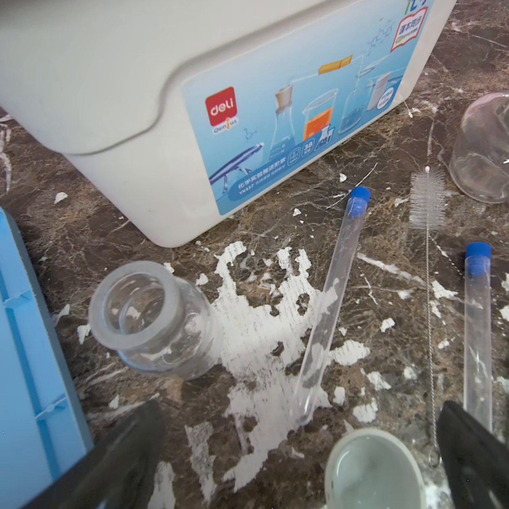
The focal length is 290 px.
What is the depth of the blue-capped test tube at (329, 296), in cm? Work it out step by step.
True size ~ 15.9 cm
Opposite edges: (296, 423), (359, 187)
Apparent size = sqrt((359 - 296)**2 + (423 - 187)**2) = 244 px
Distance = focal length * true size / apparent size = 290 * 15.9 / 244 = 18.9 cm
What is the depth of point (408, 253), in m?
0.217
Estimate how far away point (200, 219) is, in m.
0.195
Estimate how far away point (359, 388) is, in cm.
17.7
